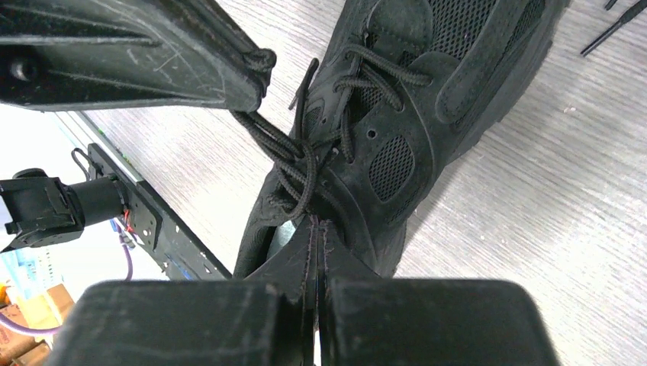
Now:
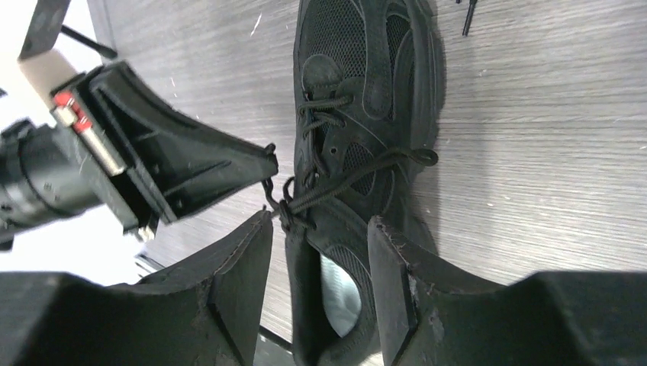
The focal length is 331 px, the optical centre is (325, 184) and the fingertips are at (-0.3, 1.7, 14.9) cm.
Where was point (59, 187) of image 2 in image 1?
out of view
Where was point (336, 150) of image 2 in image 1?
[376, 135]
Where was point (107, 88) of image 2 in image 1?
out of view
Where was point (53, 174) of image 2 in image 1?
out of view
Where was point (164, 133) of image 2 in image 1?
out of view
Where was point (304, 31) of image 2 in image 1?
out of view
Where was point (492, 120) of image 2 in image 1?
[541, 164]
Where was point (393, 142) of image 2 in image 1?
[443, 156]
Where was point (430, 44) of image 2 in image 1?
[542, 46]
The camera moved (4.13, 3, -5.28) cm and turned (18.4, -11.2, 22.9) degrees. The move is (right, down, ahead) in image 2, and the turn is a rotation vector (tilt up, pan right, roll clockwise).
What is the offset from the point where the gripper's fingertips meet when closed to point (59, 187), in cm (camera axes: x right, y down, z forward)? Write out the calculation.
Match in image 1: out of view, so can't triangulate
Depth: about 18.9 cm
Right of the camera: about -15.4 cm
Down from the camera: about 0.2 cm
From the fingertips = (right, down, depth) - fingertips = (-15.4, 0.2, 18.9) - (-0.3, 1.7, 14.9) = (-15.1, -1.5, 4.0) cm
Would closing now pinch that exact spot? no
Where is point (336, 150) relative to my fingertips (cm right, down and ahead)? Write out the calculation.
Match in image 1: (376, 135)
Lens distortion: small
Without the rotation = (376, 135) rotated by (-18.4, 11.2, -22.9) degrees = (440, 210)
Shift in x = 440 - 336 = 104 px
Pixels from centre = 440 - 325 = 115 px
Depth = (focal length * move right - pixels from centre * move ahead) / shift = (331 * 4.13 - 115 * (-5.28)) / 104 = (1367.03 - (-607.2)) / 104 = 1974.23 / 104 = 19.0 cm
Right of the camera = (x - centre x) * depth / focal length = (336 - 325) * 19.0 / 331 = 0.6 cm
Down from the camera = (y - centre y) * depth / focal length = (150 - 184) * 19.0 / 331 = -2.0 cm
From the fingertips = (right, down, depth) - fingertips = (0.6, -2.0, 19.0) - (-0.3, 1.7, 14.9) = (0.9, -3.7, 4.1) cm
Would closing now pinch that exact spot? no
